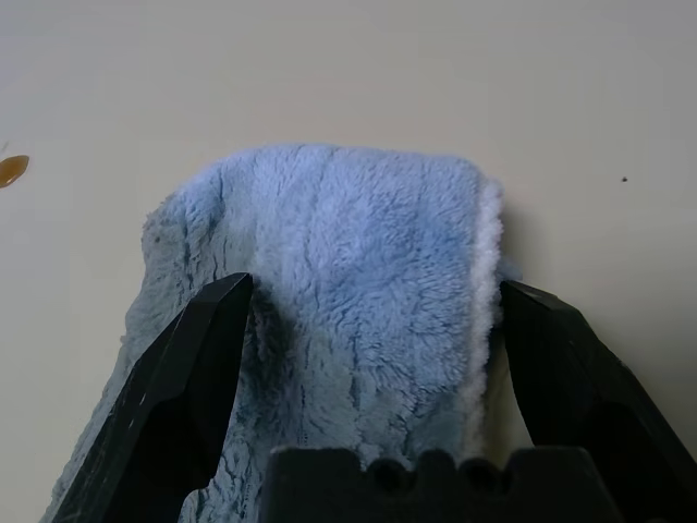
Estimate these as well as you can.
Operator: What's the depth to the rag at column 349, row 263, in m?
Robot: about 0.118 m
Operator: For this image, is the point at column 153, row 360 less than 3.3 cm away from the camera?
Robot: no
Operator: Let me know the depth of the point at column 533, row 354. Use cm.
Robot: about 10.0 cm
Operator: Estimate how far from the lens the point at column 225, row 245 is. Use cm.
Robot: about 13.2 cm
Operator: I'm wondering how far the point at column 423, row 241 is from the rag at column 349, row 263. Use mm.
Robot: about 21 mm
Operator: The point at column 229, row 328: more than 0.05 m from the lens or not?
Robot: yes
